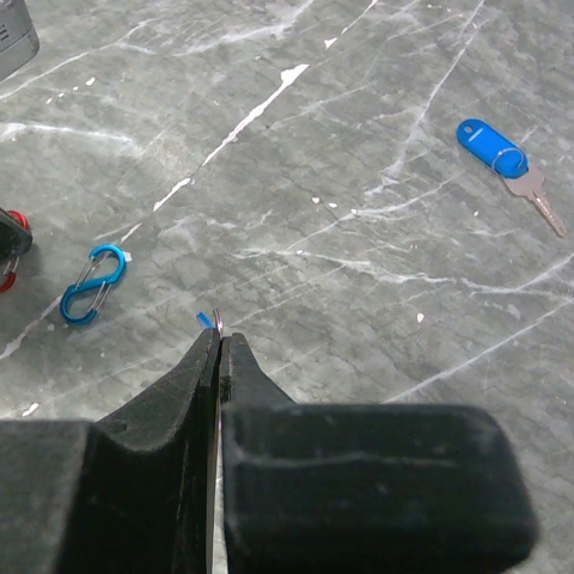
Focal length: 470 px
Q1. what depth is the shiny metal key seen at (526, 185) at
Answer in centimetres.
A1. 28.7cm

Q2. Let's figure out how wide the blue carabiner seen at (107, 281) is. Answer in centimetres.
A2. 2.0cm

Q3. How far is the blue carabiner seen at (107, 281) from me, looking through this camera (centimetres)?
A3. 27.8cm

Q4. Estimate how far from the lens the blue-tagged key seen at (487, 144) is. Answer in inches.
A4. 11.4in

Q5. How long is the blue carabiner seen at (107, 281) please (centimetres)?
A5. 5.2cm

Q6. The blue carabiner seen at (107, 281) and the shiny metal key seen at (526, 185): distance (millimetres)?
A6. 262mm

